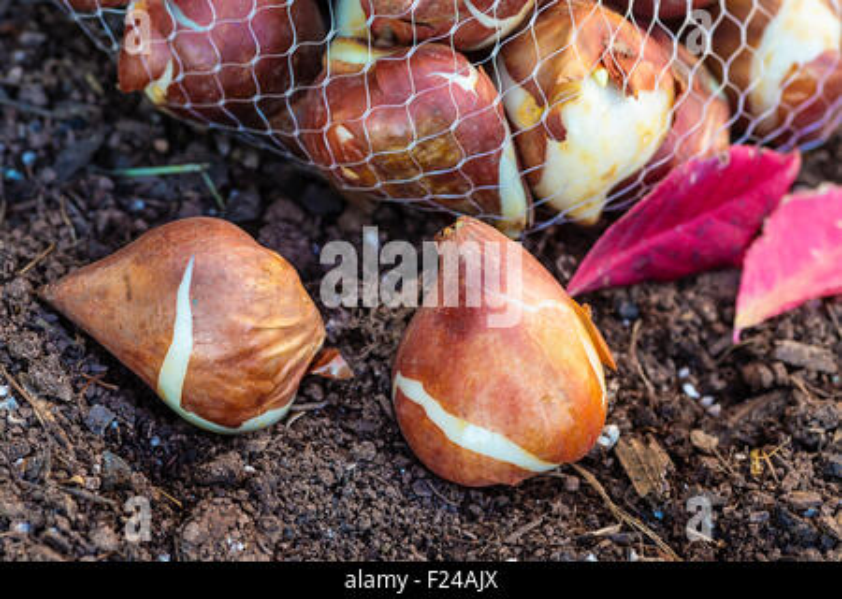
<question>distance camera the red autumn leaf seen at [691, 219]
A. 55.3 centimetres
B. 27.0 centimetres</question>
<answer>B. 27.0 centimetres</answer>
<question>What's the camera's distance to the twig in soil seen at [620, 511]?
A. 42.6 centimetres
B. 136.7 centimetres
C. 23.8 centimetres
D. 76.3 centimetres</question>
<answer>C. 23.8 centimetres</answer>
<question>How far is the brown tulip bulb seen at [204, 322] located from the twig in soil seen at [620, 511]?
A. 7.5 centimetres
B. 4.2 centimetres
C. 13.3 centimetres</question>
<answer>A. 7.5 centimetres</answer>
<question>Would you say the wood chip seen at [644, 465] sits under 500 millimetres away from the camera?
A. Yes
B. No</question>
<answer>A. Yes</answer>
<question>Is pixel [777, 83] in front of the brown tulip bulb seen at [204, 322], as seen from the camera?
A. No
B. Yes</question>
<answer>A. No</answer>
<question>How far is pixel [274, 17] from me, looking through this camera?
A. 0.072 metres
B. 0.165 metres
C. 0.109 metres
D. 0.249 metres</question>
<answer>D. 0.249 metres</answer>
